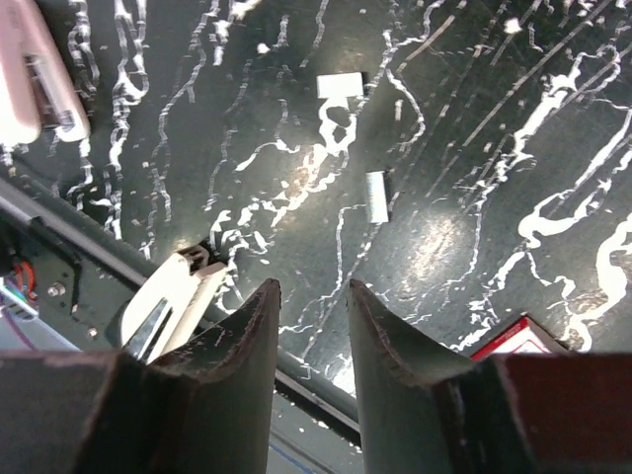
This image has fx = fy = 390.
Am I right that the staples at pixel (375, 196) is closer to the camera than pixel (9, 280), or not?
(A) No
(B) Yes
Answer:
B
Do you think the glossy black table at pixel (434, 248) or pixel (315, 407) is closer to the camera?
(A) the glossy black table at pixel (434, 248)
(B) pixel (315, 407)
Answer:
A
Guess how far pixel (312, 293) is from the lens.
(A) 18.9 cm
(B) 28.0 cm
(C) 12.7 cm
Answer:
B
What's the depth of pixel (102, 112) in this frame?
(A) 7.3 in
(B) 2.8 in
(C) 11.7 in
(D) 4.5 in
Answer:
C
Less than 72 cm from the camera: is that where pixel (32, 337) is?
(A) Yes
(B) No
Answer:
A
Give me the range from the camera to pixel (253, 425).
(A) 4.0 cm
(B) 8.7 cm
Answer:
B
